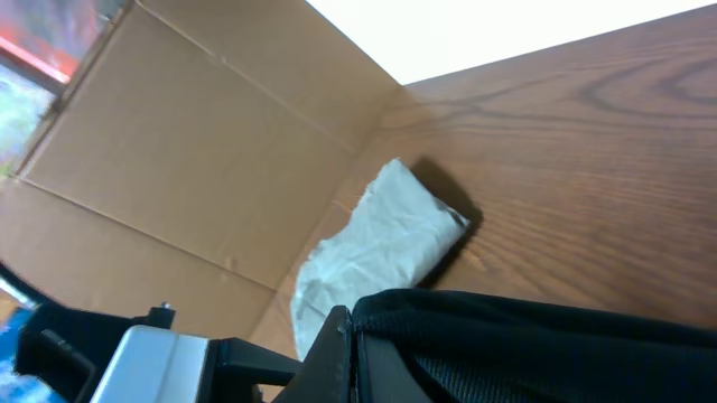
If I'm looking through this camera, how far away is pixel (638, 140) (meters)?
0.359 meters

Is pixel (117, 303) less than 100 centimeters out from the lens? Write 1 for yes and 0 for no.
1

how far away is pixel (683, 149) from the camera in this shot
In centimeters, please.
32.1 centimeters

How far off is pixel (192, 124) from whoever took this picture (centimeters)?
73.1 centimeters

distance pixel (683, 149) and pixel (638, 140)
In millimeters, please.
42 millimeters

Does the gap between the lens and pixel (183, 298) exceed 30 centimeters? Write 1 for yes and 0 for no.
1

